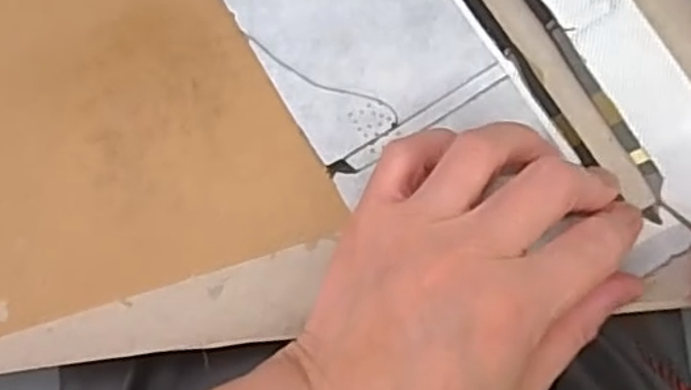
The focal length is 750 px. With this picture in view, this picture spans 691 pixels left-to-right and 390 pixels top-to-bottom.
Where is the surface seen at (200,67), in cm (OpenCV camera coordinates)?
(-6.1, -5.3, 30.7)

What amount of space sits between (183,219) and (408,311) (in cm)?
10.5

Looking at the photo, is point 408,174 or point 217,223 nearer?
point 408,174

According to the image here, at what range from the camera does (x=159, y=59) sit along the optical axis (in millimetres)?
308

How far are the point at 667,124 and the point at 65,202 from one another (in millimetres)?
240

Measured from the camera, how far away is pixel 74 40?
311mm

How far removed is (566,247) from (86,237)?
0.187 metres

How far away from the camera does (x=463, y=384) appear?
0.250 metres

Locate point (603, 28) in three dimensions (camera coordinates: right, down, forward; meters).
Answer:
(0.098, -0.064, 0.293)

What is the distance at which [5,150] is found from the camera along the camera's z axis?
1.017 ft

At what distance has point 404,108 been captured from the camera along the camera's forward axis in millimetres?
297

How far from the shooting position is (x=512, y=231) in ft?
0.824

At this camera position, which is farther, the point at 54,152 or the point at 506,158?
the point at 54,152

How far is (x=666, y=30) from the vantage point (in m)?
0.294

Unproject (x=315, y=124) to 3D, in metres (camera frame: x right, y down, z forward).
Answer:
(-0.013, -0.029, 0.300)

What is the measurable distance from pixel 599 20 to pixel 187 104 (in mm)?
166

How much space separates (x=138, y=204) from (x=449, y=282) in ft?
0.438

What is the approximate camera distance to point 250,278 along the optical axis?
0.303 metres

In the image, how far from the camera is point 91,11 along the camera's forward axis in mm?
310

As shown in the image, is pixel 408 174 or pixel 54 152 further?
pixel 54 152

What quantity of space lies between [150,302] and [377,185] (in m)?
0.107
